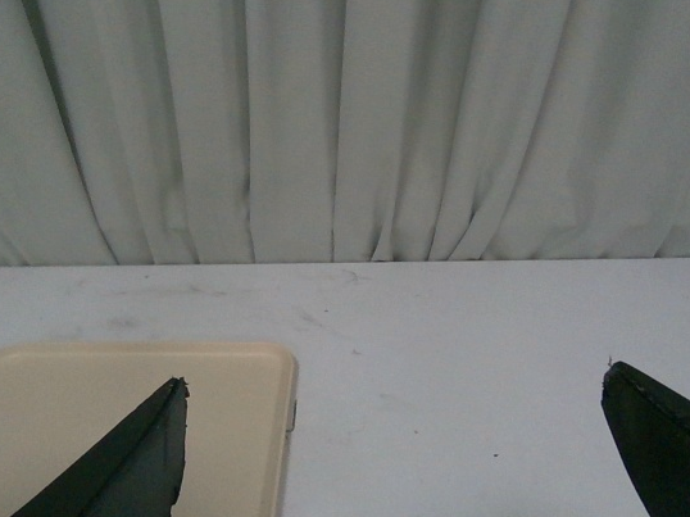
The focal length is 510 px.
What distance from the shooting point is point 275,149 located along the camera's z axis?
1.818ft

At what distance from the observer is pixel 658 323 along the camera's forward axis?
1.812 feet

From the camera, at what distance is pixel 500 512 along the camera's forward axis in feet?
1.173

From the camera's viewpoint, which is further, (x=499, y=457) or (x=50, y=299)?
(x=50, y=299)

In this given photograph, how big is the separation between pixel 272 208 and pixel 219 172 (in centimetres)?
7.5

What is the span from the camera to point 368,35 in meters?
0.481

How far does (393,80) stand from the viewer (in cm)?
50.4

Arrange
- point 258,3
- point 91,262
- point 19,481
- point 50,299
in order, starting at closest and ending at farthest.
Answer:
point 19,481, point 258,3, point 50,299, point 91,262

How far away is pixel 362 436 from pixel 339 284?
0.237 m

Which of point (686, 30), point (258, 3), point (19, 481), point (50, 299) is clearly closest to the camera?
point (19, 481)

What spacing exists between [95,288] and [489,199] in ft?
1.578

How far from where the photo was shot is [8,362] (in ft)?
1.602

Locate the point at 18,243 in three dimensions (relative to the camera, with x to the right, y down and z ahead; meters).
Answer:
(-0.409, -0.019, 0.625)

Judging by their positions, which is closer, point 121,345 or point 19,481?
point 19,481

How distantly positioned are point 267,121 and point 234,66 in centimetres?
6.2

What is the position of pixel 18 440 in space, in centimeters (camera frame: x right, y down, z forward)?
(-26.7, 14.9, 40.5)

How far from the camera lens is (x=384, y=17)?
47.2 cm

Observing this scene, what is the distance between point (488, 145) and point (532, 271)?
0.187 metres

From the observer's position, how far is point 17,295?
59.7 centimetres

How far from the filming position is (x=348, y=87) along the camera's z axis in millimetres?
511

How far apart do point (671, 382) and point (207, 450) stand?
0.420m

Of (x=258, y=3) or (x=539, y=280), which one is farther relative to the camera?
(x=539, y=280)

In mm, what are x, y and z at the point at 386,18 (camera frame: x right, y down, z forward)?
(38, -221, 473)
